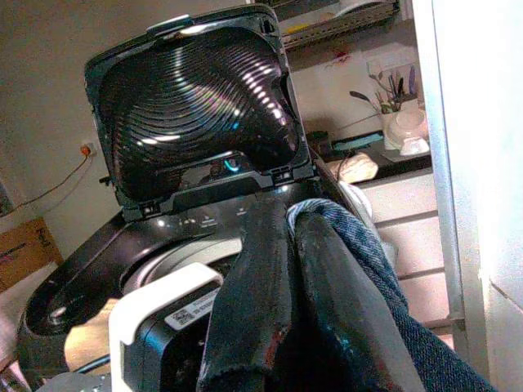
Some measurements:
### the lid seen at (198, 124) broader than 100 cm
No.

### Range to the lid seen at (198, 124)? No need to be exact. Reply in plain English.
The camera is separated from the lid seen at (198, 124) by 73 cm.

